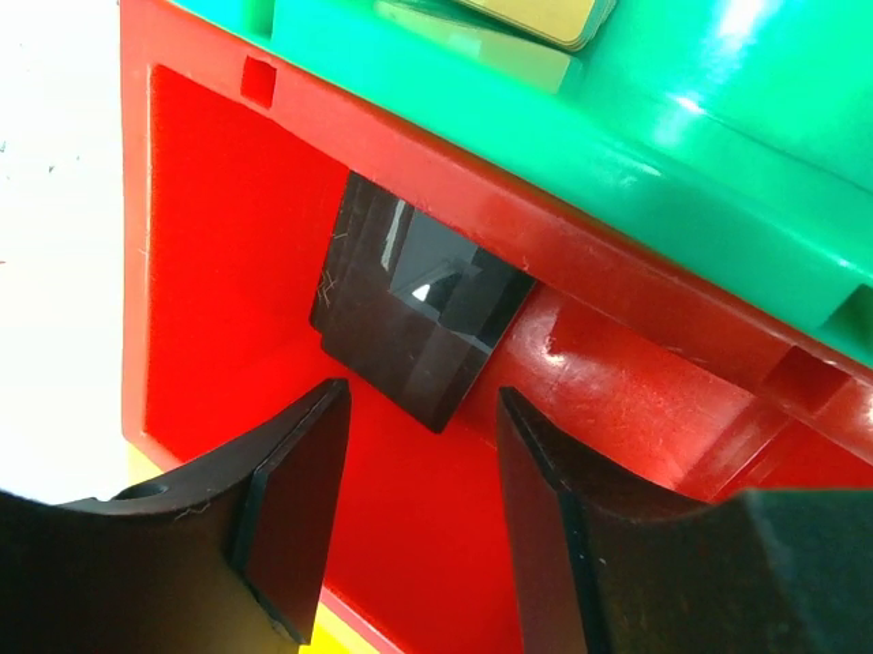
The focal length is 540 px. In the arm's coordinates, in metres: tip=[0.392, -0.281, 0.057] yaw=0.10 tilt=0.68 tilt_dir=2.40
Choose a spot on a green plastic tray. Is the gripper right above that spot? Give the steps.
Green plastic tray: pixel (686, 170)
Going straight down, the gripper lands at: (457, 367)
Error right in the image: about 0.064 m
Error up in the image: about 0.068 m
Image right, in the arm's axes = (cos(yaw), sin(yaw)) = (cos(0.10), sin(0.10)) = (0.995, 0.100)
Image up, in the arm's axes = (-sin(yaw), cos(yaw)) = (-0.100, 0.995)
Move = error right * image right + error up * image up = 0.064 * (0.995, 0.100) + 0.068 * (-0.100, 0.995) = (0.057, 0.074) m
New position = tip + move = (0.392, -0.281) + (0.057, 0.074) = (0.449, -0.207) m
Distance to move = sqrt(0.057^2 + 0.074^2) = 0.093 m
Lined up (within 0.02 m)? 0.093 >= 0.02, so no
